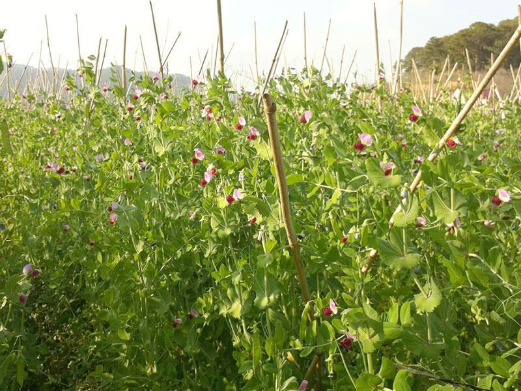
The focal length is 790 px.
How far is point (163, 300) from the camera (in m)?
2.241
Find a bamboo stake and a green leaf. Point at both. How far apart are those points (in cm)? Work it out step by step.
Bamboo stake: pixel (284, 193), depth ≈ 179.8 cm
Green leaf: pixel (397, 255), depth ≈ 171.7 cm
Gap in the image plane ≈ 27.7 cm
Depth gap = 179.8 - 171.7 = 8.1 cm
Straight-line distance = sqrt(gap in the image plane^2 + depth gap^2) = sqrt(27.7^2 + 8.1^2) = 28.9 cm
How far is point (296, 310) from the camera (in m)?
2.130
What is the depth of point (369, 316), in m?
1.716
